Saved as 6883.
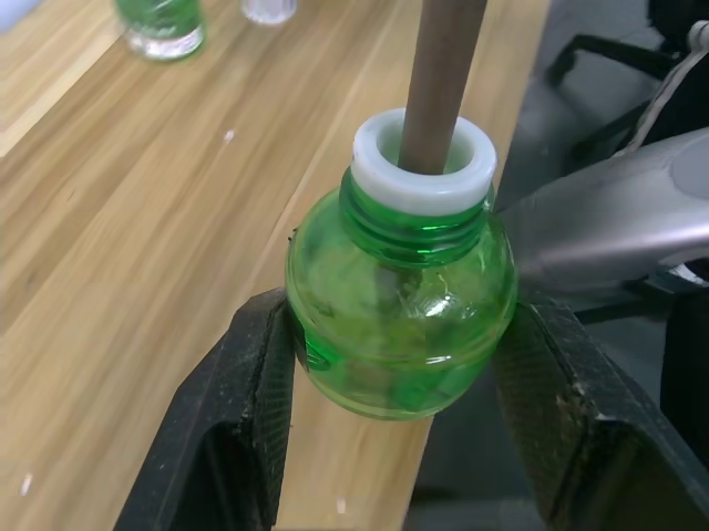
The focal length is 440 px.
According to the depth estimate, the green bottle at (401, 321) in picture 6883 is 73 millimeters from the camera.
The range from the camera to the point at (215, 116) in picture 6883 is 259 millimeters.
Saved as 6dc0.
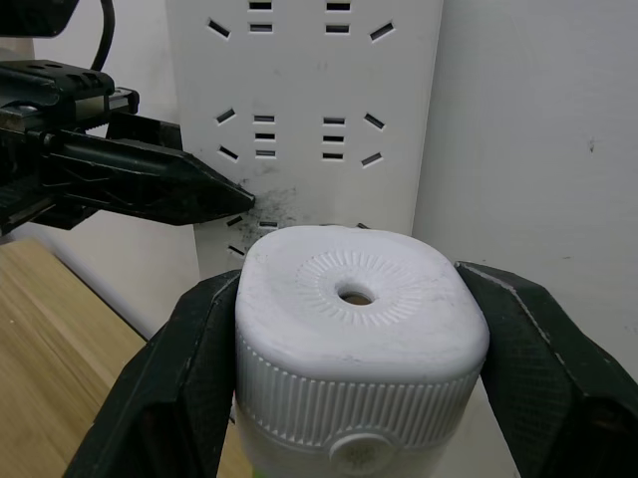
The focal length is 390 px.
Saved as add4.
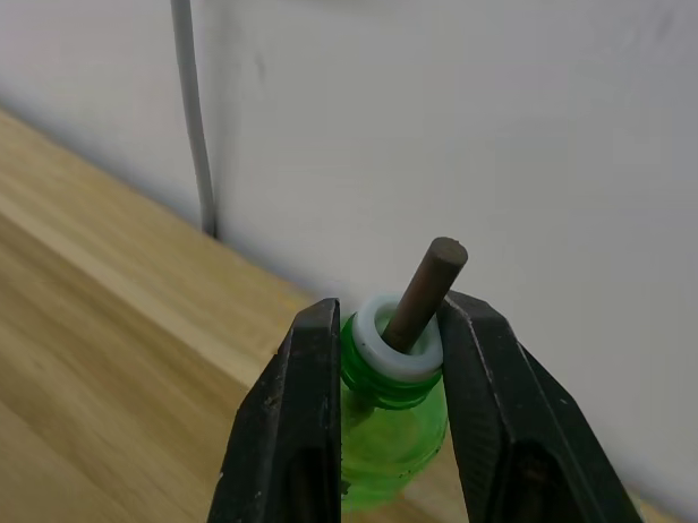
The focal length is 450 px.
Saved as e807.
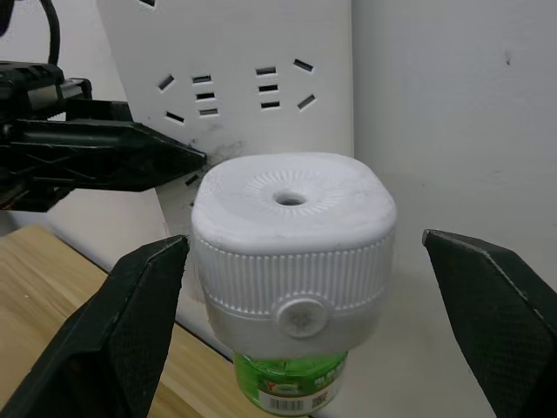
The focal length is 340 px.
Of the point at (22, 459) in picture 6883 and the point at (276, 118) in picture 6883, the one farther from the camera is the point at (276, 118) in picture 6883.
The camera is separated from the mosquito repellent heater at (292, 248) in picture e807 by 81 millimeters.
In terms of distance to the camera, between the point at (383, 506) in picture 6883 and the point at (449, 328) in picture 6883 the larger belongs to the point at (383, 506) in picture 6883.
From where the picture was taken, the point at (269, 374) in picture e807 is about 118 millimeters away.
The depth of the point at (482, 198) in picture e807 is 166 millimeters.
